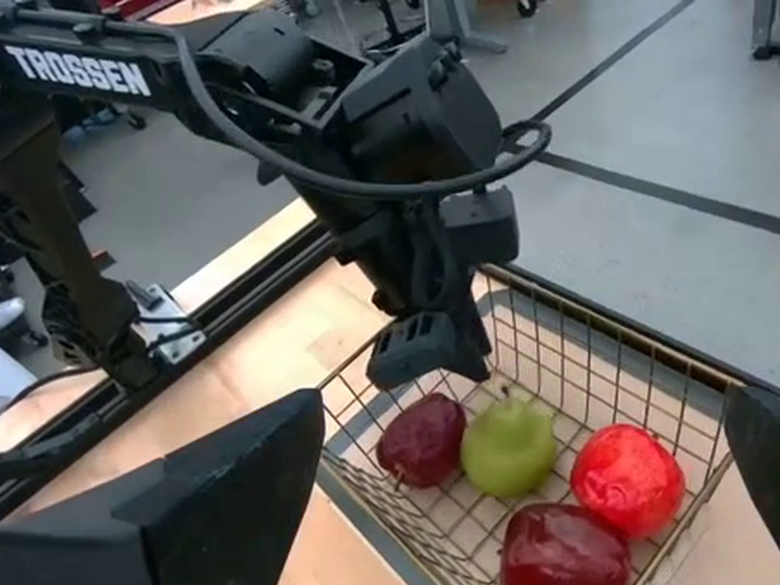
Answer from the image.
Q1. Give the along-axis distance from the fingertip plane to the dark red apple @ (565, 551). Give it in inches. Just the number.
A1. 7.6

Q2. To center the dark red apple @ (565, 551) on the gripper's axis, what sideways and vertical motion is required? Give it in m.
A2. 0.052 right, then 0.221 down

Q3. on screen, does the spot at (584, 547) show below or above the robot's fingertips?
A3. below

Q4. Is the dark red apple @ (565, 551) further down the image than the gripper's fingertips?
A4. yes

